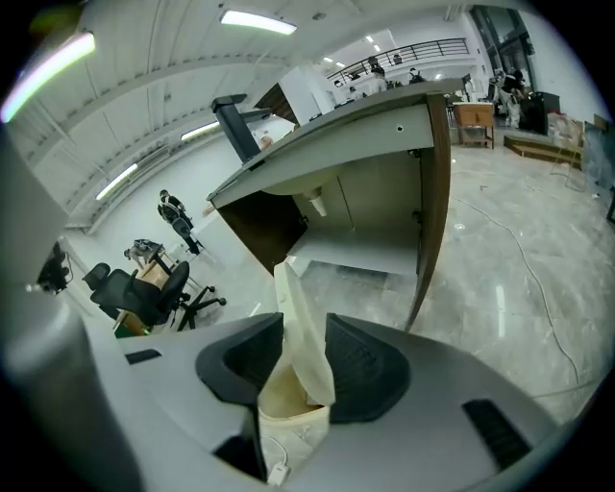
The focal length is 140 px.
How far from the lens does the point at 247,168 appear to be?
0.302m

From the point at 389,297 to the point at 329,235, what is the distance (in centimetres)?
49.1

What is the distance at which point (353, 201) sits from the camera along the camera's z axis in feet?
2.373

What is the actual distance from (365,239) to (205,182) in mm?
4925

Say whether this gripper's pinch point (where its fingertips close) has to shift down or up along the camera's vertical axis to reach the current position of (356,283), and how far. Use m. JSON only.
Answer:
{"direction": "down", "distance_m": 0.188}

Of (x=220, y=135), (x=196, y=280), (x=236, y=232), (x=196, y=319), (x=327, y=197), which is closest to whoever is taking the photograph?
(x=236, y=232)

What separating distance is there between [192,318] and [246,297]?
56.5cm

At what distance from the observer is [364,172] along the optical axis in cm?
58.8

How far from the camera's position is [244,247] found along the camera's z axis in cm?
175.9

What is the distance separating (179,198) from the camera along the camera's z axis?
3267 millimetres

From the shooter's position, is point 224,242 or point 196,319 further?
point 224,242

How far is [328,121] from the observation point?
159mm

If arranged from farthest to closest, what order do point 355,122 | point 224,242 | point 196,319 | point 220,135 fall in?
point 220,135 → point 224,242 → point 196,319 → point 355,122

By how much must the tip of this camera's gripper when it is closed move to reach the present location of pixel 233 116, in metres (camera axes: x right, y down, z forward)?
(-0.166, -0.343, 0.143)

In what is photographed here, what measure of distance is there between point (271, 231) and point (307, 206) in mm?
287

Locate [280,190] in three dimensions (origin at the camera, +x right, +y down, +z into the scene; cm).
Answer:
(-8.5, -15.7, 42.4)

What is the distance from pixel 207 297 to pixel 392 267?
1737mm

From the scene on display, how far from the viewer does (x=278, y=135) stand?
4179 millimetres

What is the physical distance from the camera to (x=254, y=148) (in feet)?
1.023

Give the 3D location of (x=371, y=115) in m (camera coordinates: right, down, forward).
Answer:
(0.079, -0.157, 0.137)

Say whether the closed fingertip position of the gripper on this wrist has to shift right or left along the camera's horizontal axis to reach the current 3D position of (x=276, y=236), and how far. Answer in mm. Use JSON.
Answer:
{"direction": "left", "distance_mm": 186}

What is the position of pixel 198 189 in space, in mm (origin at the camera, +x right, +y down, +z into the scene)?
(-3301, -1584, 3620)

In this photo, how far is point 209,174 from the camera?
3753 millimetres

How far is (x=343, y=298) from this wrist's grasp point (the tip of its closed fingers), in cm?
73.7

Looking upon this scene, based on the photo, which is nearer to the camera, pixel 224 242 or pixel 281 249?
pixel 281 249

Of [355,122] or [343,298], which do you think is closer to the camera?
[355,122]

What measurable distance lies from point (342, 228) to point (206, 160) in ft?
16.277
